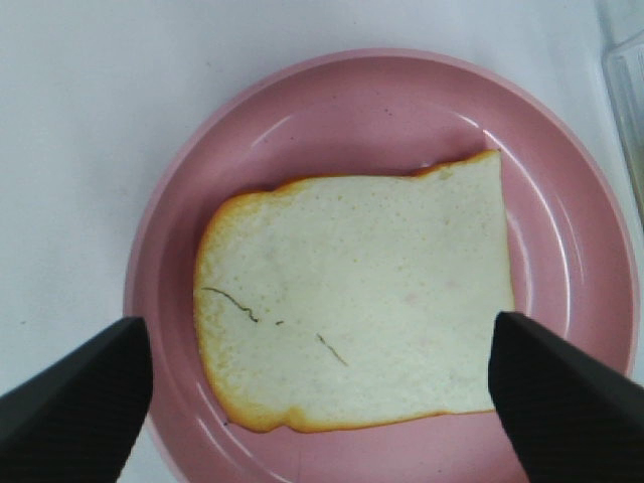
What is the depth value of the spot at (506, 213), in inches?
8.7

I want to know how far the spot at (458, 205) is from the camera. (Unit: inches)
7.9

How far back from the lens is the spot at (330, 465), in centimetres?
21.7

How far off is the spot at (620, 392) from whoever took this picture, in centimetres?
8.2

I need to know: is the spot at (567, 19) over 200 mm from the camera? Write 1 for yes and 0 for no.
1

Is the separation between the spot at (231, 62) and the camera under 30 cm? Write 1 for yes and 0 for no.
1

